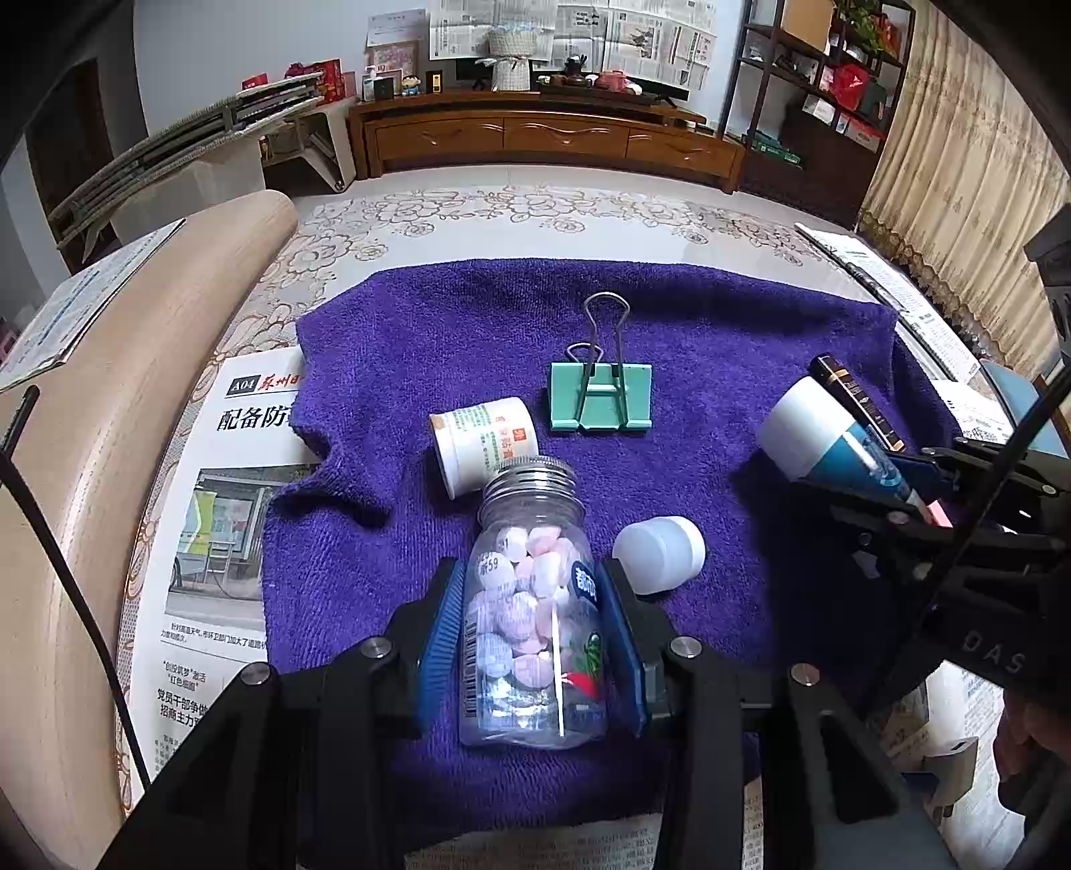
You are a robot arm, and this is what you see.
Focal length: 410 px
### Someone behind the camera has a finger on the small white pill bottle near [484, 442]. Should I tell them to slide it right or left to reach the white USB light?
Right.

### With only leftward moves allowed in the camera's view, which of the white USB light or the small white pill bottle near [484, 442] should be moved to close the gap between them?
The white USB light.

